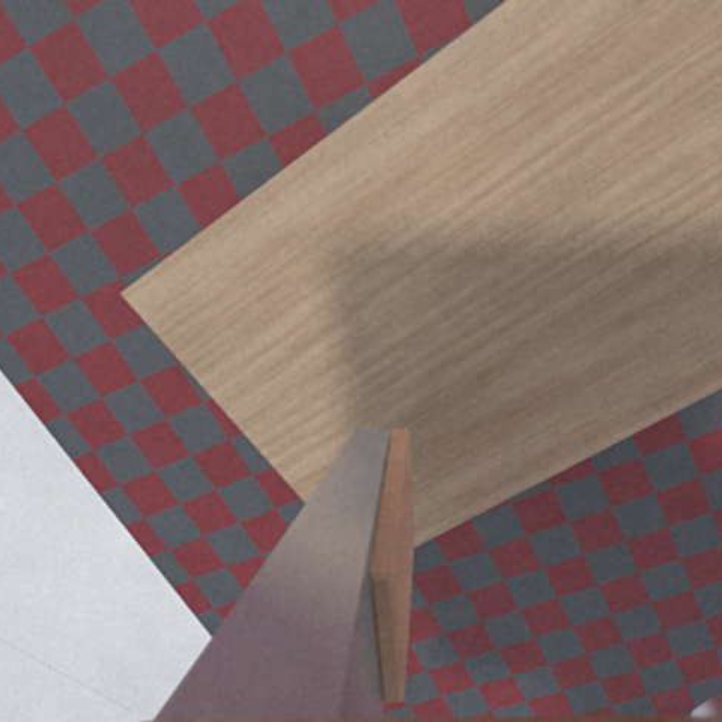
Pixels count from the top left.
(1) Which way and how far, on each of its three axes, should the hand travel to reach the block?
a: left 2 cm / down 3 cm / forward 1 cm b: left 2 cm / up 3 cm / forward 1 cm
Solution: b
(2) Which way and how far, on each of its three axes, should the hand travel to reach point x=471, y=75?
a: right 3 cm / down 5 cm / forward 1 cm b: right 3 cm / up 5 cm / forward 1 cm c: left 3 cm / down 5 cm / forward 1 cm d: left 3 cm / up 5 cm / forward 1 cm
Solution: d
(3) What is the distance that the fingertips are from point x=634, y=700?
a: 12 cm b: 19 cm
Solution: a
